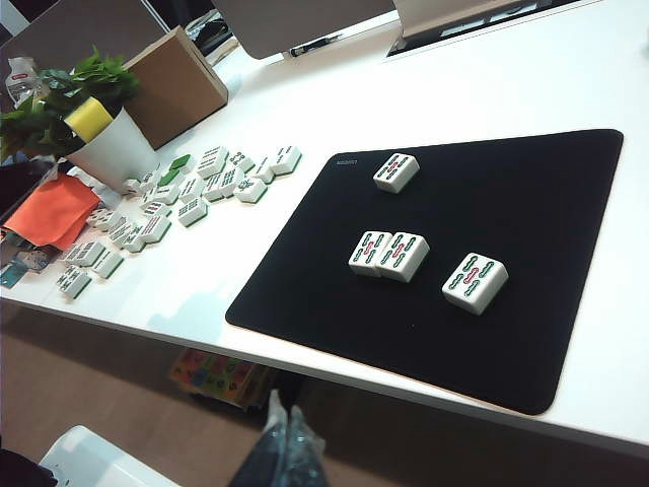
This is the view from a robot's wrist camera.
- how far the spot at (524, 269) from the spot at (386, 301)
Give it in centimeters. Answer in JSON.
- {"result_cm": 12.4}
- From the spot at (431, 86), how far is the spot at (629, 188) in centimeters? Answer in JSON.
- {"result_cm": 34.4}
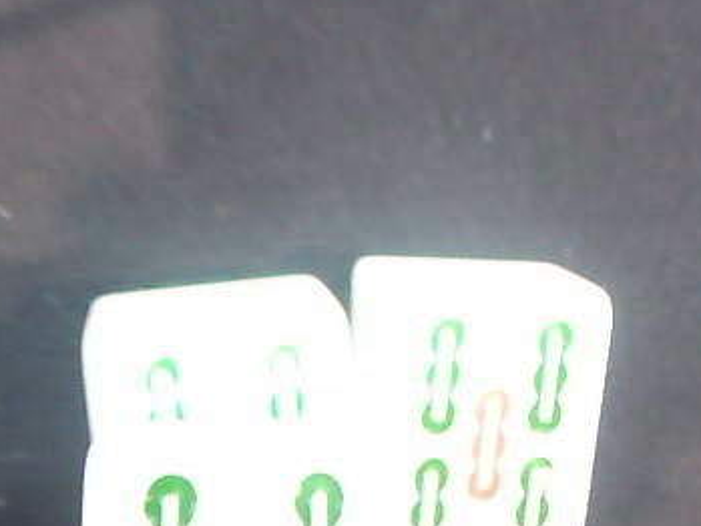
- how far the spot at (199, 272) from the spot at (404, 470)
Give it in centimeters. Answer in JSON.
- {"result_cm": 4.2}
- From the spot at (663, 466), how far is the spot at (117, 117) in centimeters? Answer in JSON.
- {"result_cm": 10.9}
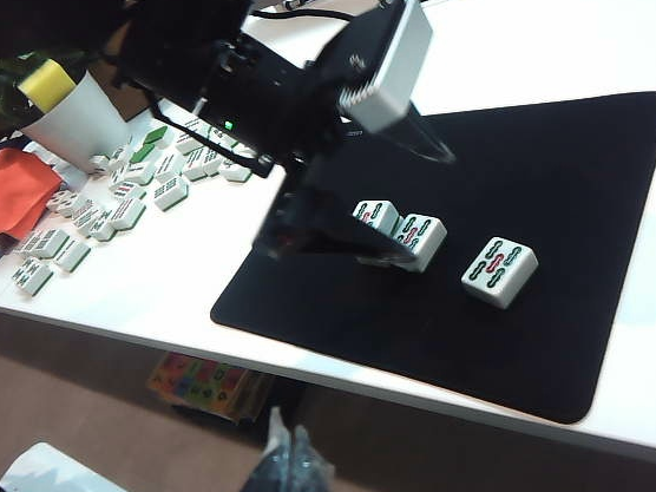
- how far the spot at (556, 35) from the spot at (84, 253)
Give it in centimeters. Answer in JSON.
- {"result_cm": 68.4}
- From the spot at (399, 448), how far is the spot at (132, 218) in centimeters? Answer in JSON.
- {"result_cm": 77.1}
